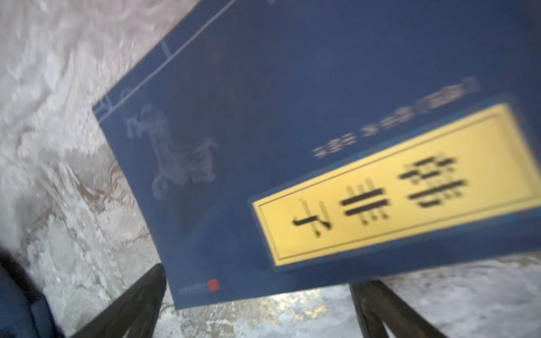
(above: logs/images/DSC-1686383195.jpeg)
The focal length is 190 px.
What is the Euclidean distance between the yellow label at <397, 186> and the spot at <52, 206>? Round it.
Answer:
26 centimetres
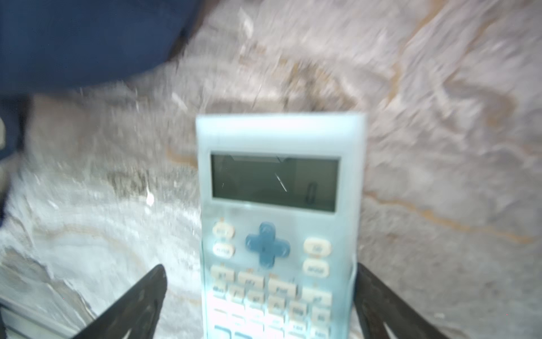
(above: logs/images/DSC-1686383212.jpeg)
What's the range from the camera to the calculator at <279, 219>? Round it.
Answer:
9 centimetres
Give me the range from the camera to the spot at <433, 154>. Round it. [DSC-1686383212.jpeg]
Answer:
8 centimetres
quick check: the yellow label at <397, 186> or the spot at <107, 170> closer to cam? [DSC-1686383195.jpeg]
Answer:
the yellow label at <397, 186>
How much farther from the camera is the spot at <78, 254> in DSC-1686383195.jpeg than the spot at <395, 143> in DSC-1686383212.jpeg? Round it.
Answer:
9 centimetres
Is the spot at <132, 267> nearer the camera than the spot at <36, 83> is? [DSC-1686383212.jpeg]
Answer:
no
